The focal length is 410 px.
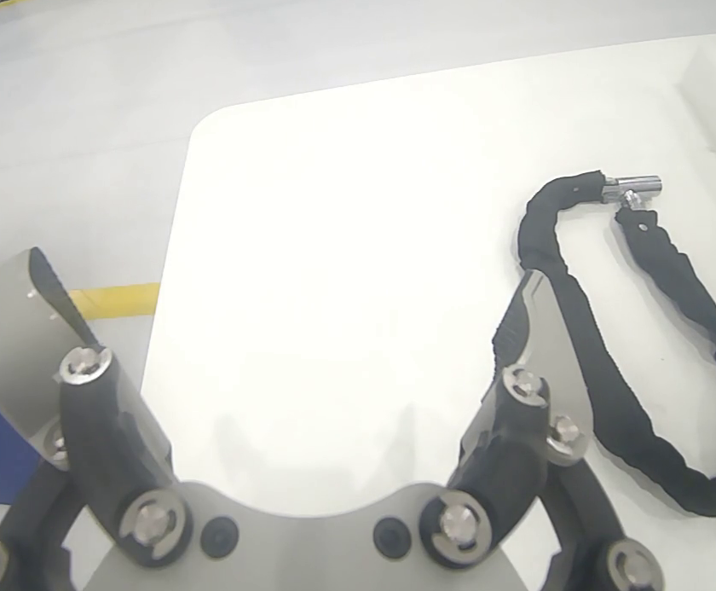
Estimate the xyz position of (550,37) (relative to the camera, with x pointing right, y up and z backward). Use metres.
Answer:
(0.753, 0.997, -1.548)

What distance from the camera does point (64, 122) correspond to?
59.91 inches

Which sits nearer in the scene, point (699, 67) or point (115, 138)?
point (699, 67)

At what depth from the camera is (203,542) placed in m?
0.06

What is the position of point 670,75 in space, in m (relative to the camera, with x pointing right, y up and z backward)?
(0.338, 0.235, -0.435)

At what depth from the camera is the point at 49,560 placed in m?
0.07

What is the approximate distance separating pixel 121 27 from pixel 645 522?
2.59 meters

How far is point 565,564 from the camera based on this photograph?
0.267 ft

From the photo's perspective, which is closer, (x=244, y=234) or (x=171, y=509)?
(x=171, y=509)

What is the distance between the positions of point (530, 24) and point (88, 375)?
2026 mm

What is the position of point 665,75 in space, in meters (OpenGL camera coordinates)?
(0.333, 0.235, -0.436)

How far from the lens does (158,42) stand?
1740mm

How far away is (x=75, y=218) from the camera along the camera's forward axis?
1.28 m

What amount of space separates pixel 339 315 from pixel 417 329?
0.06 metres

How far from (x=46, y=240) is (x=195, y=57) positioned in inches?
40.48

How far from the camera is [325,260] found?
36.2cm

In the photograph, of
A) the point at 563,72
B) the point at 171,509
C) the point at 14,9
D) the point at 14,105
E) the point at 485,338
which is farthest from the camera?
the point at 14,9

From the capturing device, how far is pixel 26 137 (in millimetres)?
1497

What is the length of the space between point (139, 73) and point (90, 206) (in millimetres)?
759

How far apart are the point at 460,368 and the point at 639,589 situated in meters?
0.24

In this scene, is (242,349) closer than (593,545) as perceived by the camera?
No

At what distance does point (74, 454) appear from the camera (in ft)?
0.23

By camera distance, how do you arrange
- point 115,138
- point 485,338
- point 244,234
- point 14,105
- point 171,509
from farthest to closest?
point 14,105
point 115,138
point 244,234
point 485,338
point 171,509
